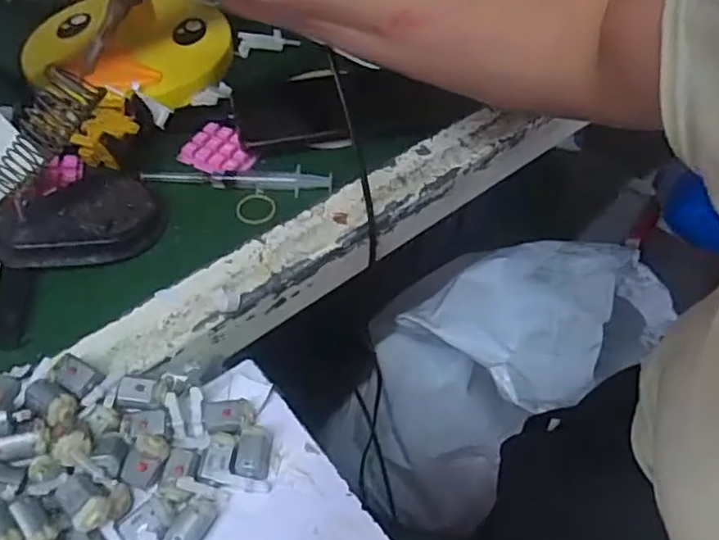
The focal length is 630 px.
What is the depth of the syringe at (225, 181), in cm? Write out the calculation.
Edge pixels: (146, 181), (331, 173)
Physical span ≈ 14.5 cm
Apparent span = sqrt((331 - 146)^2 + (181 - 173)^2) = 185 px
Distance = focal length * physical span / apparent span = 630 * 14.5 / 185 = 49.4 cm
